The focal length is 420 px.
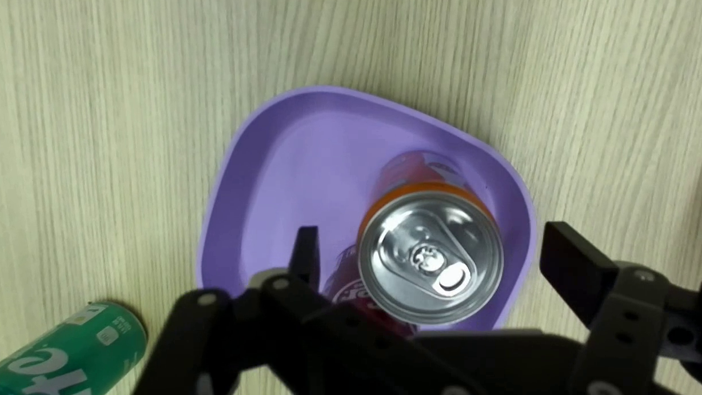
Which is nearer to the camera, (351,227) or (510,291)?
(510,291)

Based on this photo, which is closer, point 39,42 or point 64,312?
point 39,42

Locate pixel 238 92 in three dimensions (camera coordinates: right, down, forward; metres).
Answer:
(-0.070, -0.065, 0.260)

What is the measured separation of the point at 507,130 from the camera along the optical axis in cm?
24.4

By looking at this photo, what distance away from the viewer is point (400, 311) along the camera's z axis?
16.2 cm

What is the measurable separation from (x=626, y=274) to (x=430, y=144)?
0.148 meters

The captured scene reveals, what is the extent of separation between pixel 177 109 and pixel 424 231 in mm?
193

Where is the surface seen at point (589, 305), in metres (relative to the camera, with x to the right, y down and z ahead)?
(0.073, 0.033, 0.127)

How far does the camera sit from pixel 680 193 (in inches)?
9.42

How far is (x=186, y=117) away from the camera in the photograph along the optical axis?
10.58 inches

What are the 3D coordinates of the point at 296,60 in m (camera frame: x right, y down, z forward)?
(-0.032, -0.082, 0.250)

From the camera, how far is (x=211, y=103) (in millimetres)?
264

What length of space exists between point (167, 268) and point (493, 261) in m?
0.236

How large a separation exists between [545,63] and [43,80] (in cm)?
31.4

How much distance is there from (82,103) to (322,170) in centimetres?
16.6

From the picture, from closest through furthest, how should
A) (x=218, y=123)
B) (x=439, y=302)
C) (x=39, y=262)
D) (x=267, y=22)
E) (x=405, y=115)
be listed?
(x=439, y=302)
(x=405, y=115)
(x=267, y=22)
(x=218, y=123)
(x=39, y=262)

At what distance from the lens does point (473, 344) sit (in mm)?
91

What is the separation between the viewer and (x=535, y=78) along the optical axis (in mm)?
234

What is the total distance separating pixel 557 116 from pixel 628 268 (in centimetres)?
14.3

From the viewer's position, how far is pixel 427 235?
0.152 m

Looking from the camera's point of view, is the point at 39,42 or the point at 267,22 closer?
the point at 267,22

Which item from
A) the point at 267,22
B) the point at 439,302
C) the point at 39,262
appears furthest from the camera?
the point at 39,262

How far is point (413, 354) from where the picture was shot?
0.260 feet
